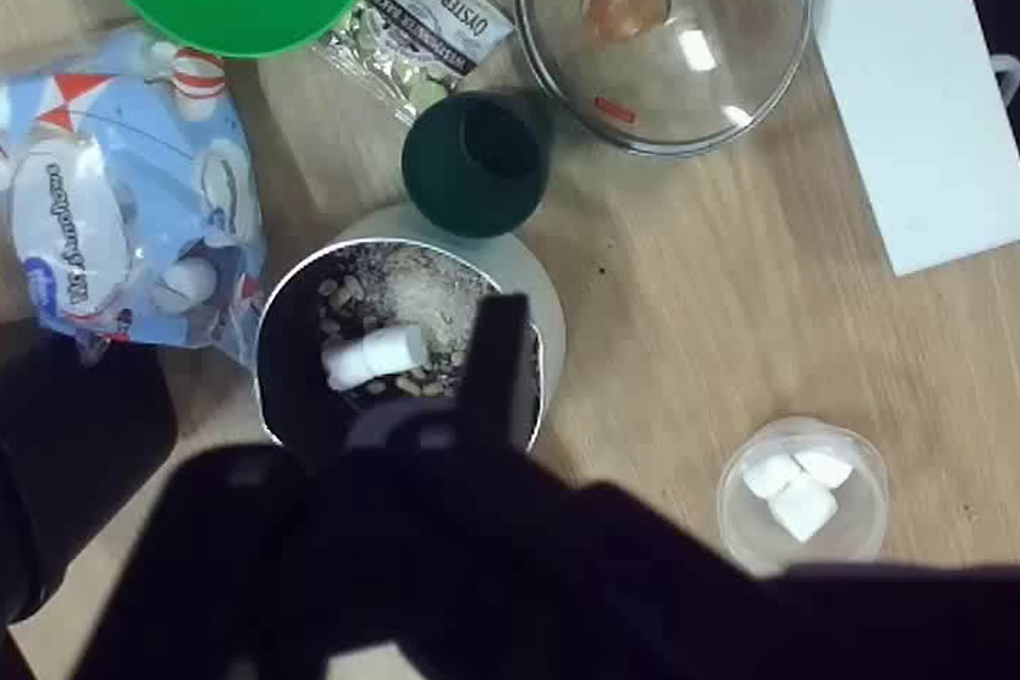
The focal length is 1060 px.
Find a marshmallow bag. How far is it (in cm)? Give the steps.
Location: (123, 186)
Opposite edges: (79, 48), (171, 347)
Size in the image = √((171 - 79)² + (347 - 48)²) = 313 px
Physical size ≈ 17.6 cm
Distance from the camera = focal length × physical size / size in the image = 1060 × 17.6 / 313 = 59.6 cm
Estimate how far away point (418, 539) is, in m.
0.111
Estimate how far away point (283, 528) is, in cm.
10.0
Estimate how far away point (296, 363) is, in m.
0.611
